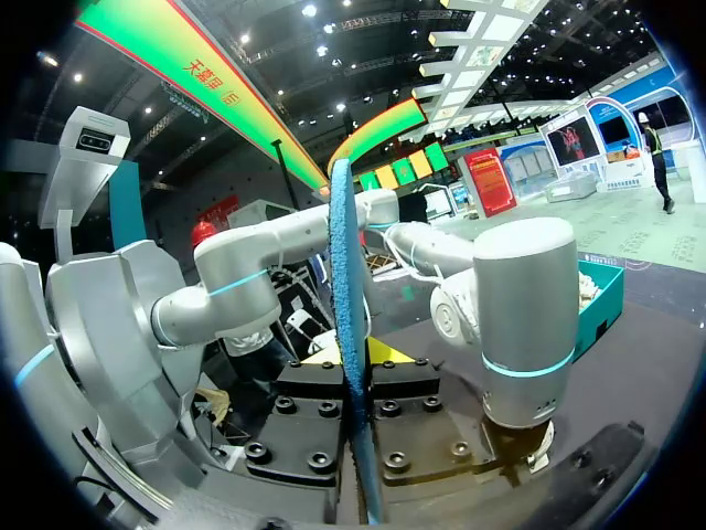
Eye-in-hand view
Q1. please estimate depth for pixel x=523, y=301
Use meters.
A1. It's about 0.13 meters away.

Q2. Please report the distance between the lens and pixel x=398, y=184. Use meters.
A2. The depth is 7.65 meters.

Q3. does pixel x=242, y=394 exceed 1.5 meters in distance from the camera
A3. Yes

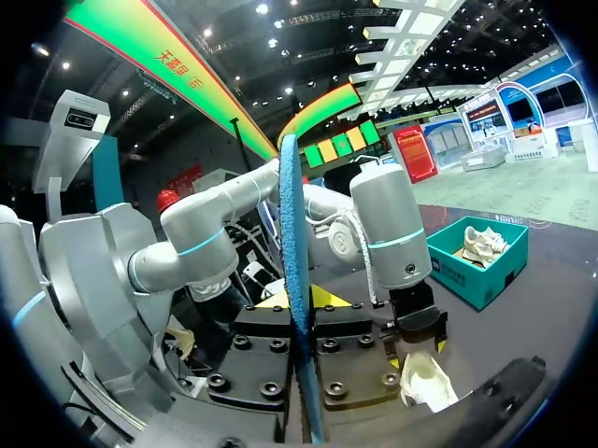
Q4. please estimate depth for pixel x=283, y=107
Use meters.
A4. It's about 7.34 meters away.

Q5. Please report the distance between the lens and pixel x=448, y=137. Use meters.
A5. The depth is 5.93 meters.

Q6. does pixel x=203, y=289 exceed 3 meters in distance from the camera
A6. No

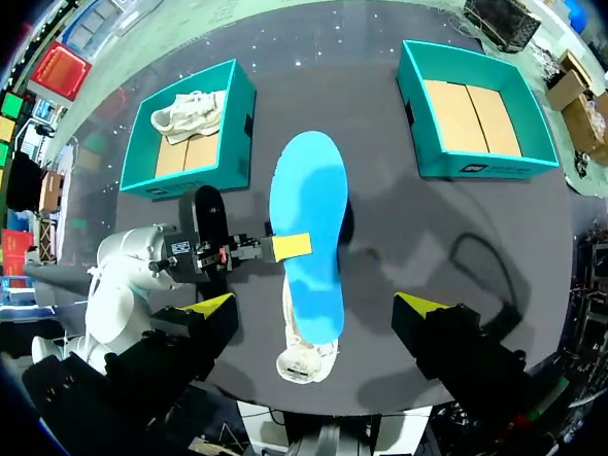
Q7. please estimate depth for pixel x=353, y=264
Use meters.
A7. It's about 0.45 meters away.

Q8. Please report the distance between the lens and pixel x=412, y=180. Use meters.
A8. The depth is 0.43 meters.

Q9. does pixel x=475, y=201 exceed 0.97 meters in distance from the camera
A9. No

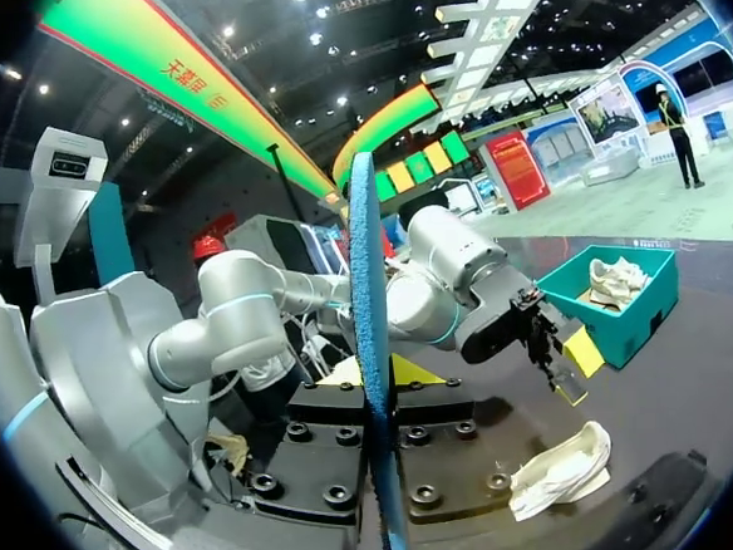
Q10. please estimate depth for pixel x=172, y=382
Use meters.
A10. It's about 0.39 meters away.

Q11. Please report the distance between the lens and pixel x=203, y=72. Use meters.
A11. The depth is 3.38 meters.

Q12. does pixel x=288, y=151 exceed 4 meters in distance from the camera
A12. Yes

